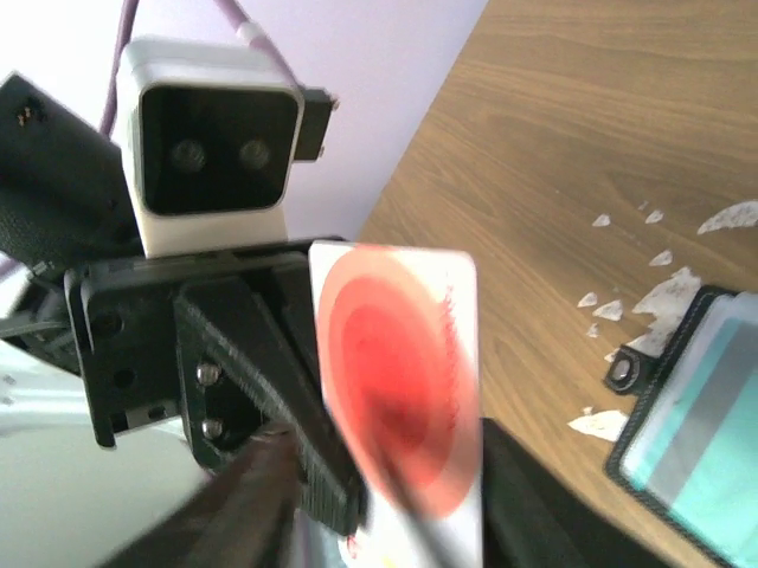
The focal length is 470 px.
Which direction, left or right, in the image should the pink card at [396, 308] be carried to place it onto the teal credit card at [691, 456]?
Right
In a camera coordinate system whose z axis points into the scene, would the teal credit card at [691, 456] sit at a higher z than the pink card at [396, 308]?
Yes
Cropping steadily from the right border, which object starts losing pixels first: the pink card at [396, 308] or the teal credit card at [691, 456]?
The teal credit card
